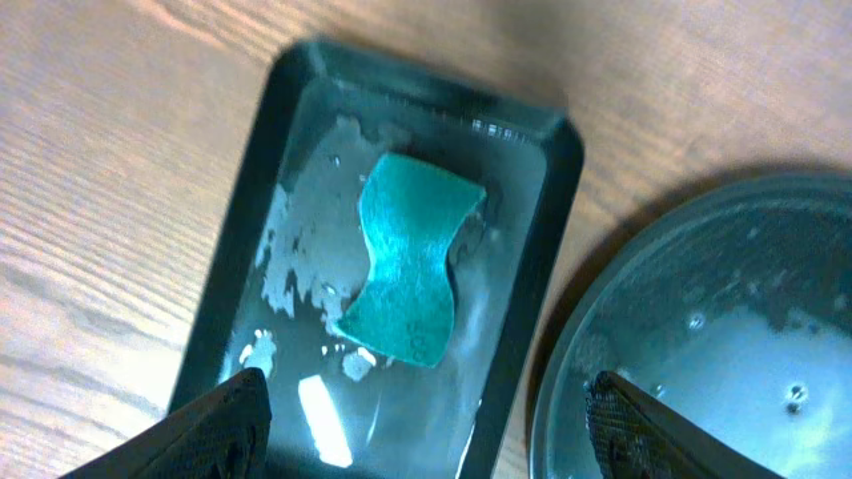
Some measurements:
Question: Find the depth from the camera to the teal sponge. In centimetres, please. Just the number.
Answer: 25.5

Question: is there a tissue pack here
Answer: No

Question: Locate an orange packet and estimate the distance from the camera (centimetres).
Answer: Not found

